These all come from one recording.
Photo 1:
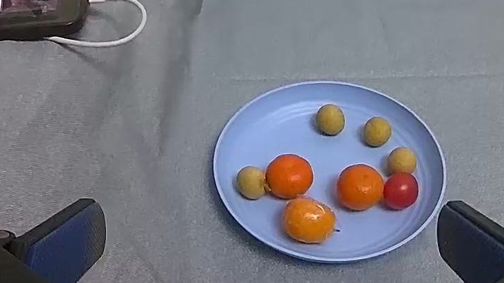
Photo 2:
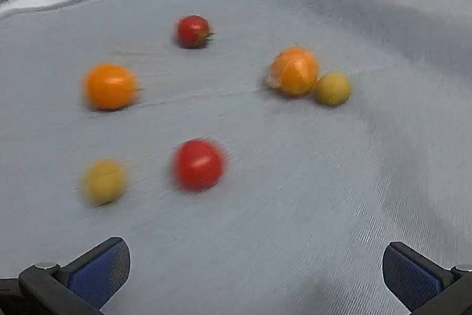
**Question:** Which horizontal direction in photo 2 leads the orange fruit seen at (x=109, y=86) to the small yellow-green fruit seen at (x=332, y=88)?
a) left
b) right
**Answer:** b

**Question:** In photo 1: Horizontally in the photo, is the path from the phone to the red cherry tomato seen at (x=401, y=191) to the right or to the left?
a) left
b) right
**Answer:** b

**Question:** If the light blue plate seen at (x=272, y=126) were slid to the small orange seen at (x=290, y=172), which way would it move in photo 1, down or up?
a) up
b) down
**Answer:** b

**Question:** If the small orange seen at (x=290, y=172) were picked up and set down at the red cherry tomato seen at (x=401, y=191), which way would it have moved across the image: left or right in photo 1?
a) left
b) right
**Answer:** b

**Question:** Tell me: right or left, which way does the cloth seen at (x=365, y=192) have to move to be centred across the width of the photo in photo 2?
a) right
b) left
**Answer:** b

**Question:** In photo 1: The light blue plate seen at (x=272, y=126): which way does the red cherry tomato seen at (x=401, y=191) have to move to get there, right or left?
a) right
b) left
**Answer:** b

